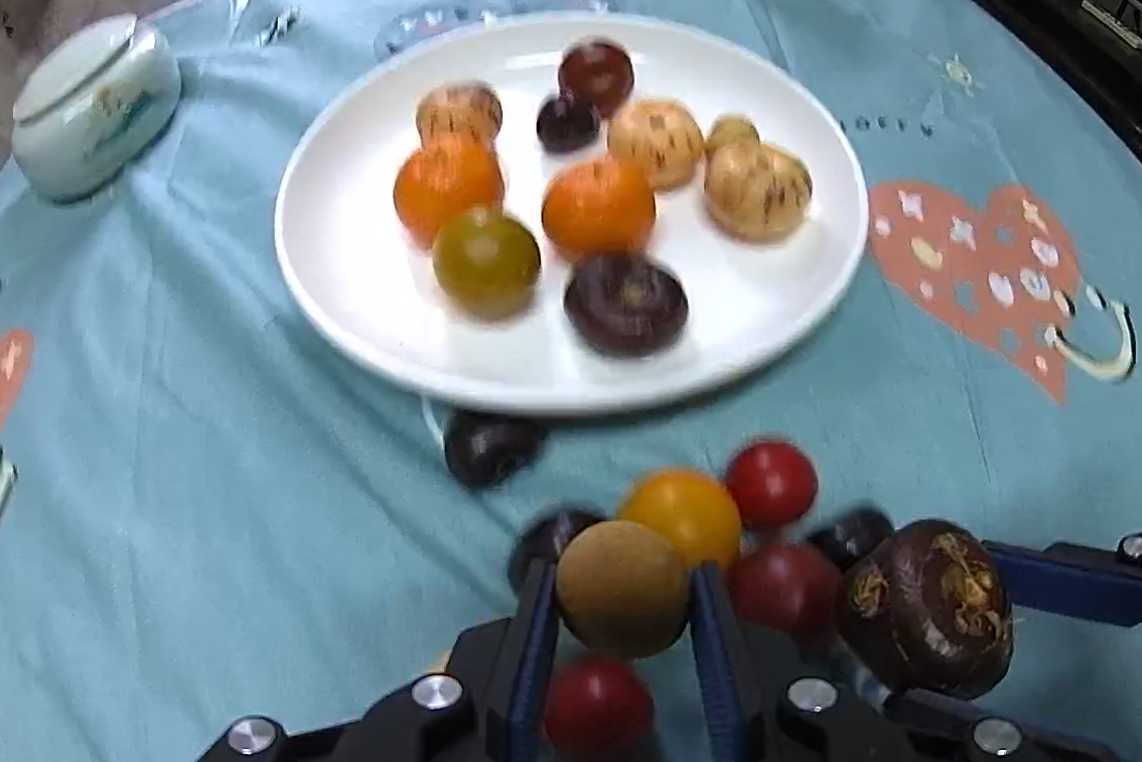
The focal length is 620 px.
- Suppose a person claims the tan ball is farther from the lens than the green-orange fruit at (x=486, y=262). Is that person wrong or right?
- Wrong.
- If I flick the plate at (x=340, y=302) sideways toward whichever left-or-right border of the image is farthest, does it go left or right?
- Right.
